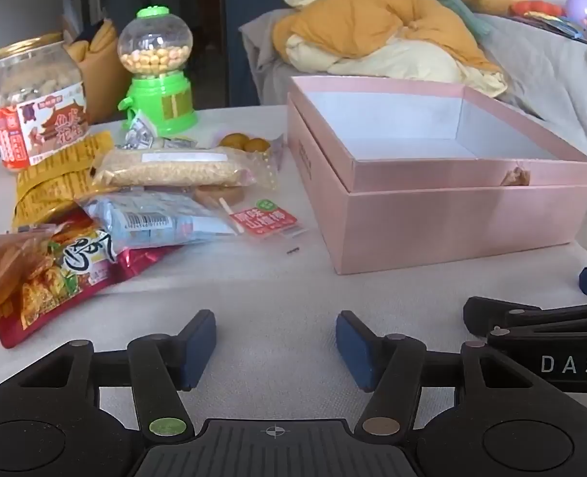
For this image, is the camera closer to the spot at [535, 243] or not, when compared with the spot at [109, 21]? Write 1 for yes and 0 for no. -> 1
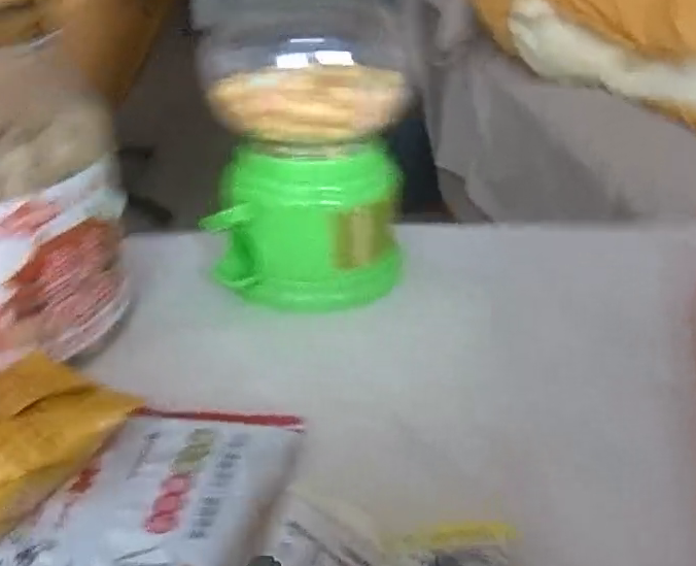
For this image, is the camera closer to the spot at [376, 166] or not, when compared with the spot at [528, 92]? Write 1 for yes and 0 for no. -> 1
